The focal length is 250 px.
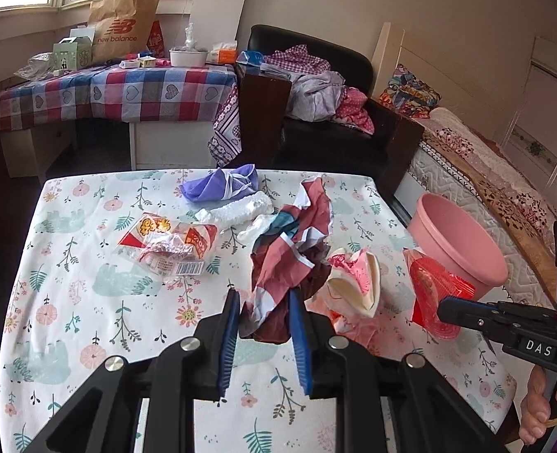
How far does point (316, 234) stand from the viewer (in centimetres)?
12.7

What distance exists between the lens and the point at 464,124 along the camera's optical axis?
1.236 meters

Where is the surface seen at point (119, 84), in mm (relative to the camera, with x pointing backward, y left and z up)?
(-666, 556, 513)

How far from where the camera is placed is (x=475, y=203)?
0.839 m

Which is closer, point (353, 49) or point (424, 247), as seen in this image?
point (424, 247)

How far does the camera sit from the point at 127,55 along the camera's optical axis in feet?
2.678

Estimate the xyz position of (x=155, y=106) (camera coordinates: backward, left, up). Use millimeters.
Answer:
(-778, 445, 444)

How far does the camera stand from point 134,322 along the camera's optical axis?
16.8 centimetres

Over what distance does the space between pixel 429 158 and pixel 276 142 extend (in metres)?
0.777

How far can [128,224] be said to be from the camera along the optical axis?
239mm

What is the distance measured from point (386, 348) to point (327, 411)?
89 mm

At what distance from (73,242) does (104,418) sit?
0.234 m

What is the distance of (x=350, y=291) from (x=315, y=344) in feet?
0.393

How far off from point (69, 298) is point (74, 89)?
0.932 metres

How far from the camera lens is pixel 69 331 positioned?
0.137m

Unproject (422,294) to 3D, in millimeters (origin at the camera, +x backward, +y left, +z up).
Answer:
(-178, -118, -54)

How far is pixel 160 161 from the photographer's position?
99.3cm

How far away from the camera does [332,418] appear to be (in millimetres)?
149

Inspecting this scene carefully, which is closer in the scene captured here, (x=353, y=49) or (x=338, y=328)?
(x=338, y=328)

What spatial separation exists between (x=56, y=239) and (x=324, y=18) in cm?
175.3

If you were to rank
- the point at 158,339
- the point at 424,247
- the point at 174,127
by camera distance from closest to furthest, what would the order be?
1. the point at 158,339
2. the point at 424,247
3. the point at 174,127

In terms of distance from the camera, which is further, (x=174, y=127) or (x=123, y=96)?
(x=174, y=127)

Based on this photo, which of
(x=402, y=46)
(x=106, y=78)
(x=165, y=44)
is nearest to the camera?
(x=106, y=78)
